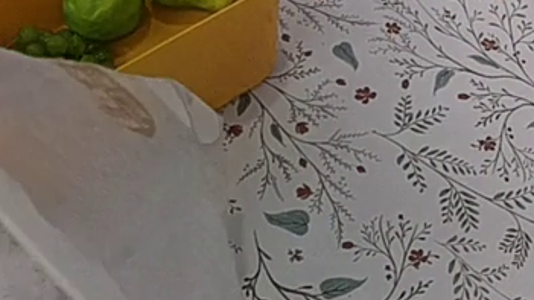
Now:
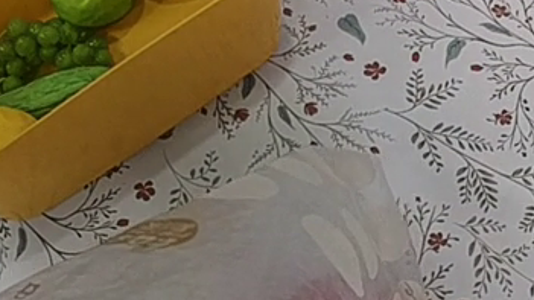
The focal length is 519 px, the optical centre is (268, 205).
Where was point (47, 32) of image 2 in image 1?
[57, 41]
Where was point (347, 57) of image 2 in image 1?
[340, 81]
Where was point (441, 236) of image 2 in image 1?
[422, 253]
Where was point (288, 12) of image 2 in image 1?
[286, 38]
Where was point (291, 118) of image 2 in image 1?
[282, 135]
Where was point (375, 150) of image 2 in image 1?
[361, 169]
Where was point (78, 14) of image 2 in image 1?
[87, 26]
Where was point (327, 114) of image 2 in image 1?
[317, 134]
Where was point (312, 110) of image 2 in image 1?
[303, 129]
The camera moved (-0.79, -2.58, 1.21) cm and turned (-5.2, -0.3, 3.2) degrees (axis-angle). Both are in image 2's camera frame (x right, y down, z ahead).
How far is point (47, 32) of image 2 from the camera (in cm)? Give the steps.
Match in image 1: (57, 41)
Lens distortion: too large to triangulate
Estimated depth ≈ 38.7 cm
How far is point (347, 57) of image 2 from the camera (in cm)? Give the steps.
Match in image 1: (340, 81)
Lens distortion: too large to triangulate
Estimated depth ≈ 39.9 cm
